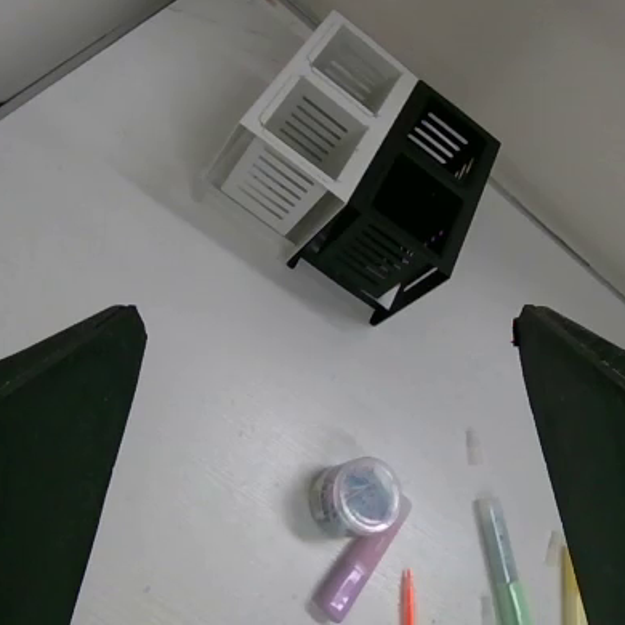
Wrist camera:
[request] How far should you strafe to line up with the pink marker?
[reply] The lateral move that lines the hand up with the pink marker is 0.7 cm to the right.
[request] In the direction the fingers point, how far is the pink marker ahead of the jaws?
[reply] Looking down the gripper's axis, the fingertips are behind the pink marker by 3.6 cm.
